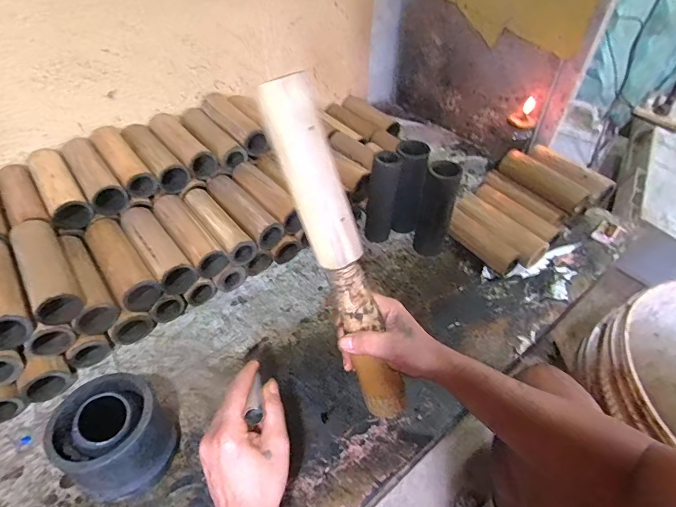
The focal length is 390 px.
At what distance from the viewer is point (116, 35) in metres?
0.676

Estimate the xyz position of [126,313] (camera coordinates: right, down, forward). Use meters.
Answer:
(-0.305, 0.086, 0.566)

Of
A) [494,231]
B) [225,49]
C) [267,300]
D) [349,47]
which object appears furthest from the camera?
[349,47]

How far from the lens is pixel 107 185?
62.3cm

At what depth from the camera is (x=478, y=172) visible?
952mm

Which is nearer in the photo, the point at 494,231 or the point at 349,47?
the point at 494,231

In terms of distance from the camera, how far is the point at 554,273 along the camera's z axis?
0.718m

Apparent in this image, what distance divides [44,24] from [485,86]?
2.851ft

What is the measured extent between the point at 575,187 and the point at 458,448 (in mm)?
667

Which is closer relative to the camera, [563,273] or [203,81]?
[563,273]

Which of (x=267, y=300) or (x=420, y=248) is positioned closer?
(x=267, y=300)

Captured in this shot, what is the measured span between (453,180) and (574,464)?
40.3 centimetres

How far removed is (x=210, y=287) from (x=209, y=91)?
1.449 ft

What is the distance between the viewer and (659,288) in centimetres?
66.5

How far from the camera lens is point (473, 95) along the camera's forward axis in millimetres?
971

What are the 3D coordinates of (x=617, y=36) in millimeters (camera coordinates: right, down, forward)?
(719, -559, 1012)

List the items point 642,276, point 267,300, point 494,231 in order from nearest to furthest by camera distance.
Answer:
1. point 267,300
2. point 494,231
3. point 642,276

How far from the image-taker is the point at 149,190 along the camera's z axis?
27.32 inches

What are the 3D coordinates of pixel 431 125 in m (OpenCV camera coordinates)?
(0.258, -0.354, 1.086)

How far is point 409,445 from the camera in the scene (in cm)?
49.2

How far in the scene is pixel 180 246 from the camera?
625 mm

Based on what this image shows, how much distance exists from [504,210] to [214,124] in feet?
1.958
